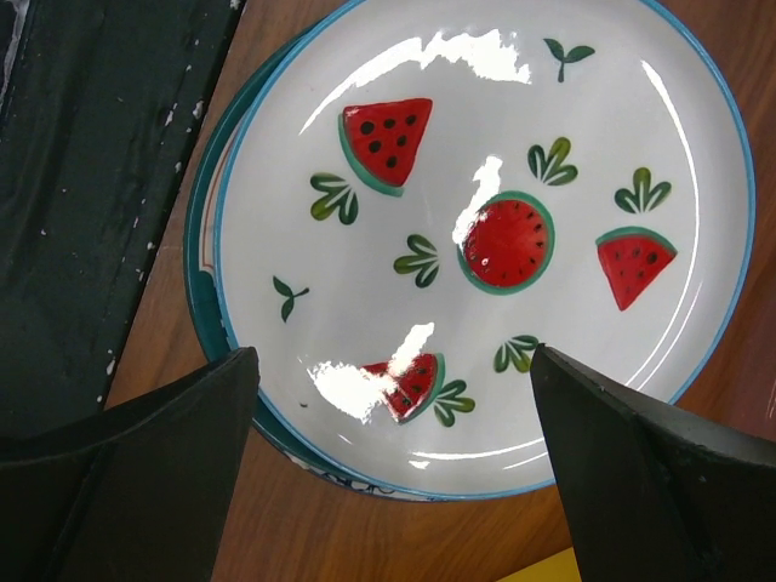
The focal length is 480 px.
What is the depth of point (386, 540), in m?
0.26
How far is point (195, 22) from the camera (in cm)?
17.5
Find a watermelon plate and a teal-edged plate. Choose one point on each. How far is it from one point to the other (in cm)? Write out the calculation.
Watermelon plate: pixel (485, 121), depth: about 17.4 cm
Teal-edged plate: pixel (204, 280), depth: about 17.1 cm
Difference across the image: about 11.7 cm
Depth difference = 17.4 - 17.1 = 0.3 cm
Straight-line distance = sqrt(difference across the image^2 + depth difference^2) = sqrt(11.7^2 + 0.3^2) = 11.7 cm
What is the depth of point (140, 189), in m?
0.19
